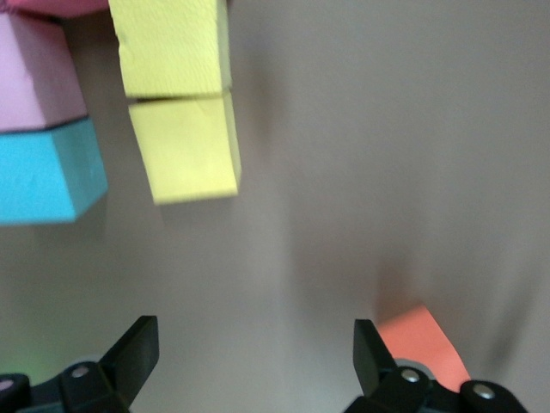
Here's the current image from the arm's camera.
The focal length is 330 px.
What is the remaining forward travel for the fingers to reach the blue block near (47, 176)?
It's 5.9 cm.
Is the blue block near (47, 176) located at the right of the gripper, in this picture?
no
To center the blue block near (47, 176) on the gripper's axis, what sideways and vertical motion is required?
The gripper should go 14.0 cm left and 7.9 cm up.
